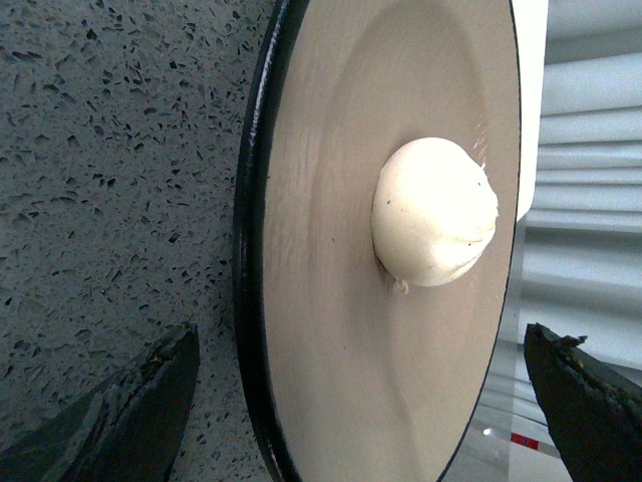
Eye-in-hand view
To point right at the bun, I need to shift three centimetres to the right and one centimetre up.
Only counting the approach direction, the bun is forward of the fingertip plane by five centimetres.
